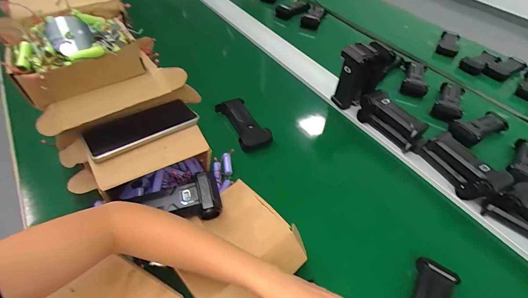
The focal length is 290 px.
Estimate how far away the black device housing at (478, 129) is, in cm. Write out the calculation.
Opposite edges: (454, 138), (499, 115)
True size ≈ 13.2 cm
Apparent size = √((499 - 454)² + (138 - 115)²) = 51 px
Distance from the camera = focal length × true size / apparent size = 290 × 13.2 / 51 = 75.1 cm
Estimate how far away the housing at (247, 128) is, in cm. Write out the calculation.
Opposite edges: (228, 100), (261, 147)
True size ≈ 13.6 cm
Apparent size = √((261 - 228)² + (147 - 100)²) = 57 px
Distance from the camera = focal length × true size / apparent size = 290 × 13.6 / 57 = 69.2 cm
